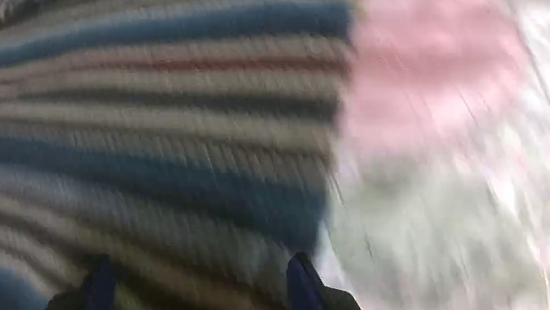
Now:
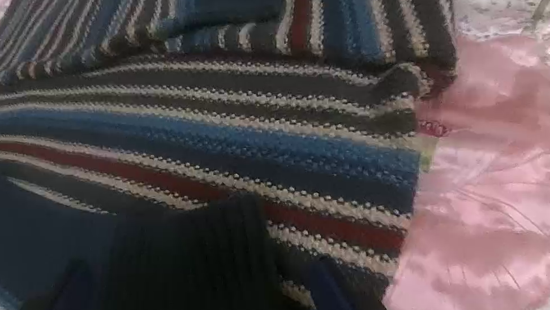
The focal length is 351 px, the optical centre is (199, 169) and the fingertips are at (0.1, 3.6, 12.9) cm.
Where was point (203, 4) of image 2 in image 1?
out of view
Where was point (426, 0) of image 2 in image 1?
out of view
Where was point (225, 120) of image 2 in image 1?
[168, 9]
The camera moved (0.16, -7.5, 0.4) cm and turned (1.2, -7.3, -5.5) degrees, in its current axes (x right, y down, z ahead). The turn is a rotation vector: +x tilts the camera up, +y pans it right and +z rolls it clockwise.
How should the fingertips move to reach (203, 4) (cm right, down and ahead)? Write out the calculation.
Match in image 1: out of view, so can't triangulate
Depth ≈ 26.4 cm
Right of the camera ≈ 0.3 cm
Down from the camera ≈ -13.5 cm
Offset = (right, down, depth) - fingertips = (0.3, -13.5, 26.4) - (0.1, 3.6, 12.9) = (0.2, -17.1, 13.5) cm
Between the fingers? no
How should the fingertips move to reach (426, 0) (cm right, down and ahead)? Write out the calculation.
Match in image 1: out of view, so can't triangulate
Depth ≈ 16.2 cm
Right of the camera ≈ 13.9 cm
Down from the camera ≈ -10.3 cm
Offset = (right, down, depth) - fingertips = (13.9, -10.3, 16.2) - (0.1, 3.6, 12.9) = (13.8, -13.9, 3.3) cm
Between the fingers? no
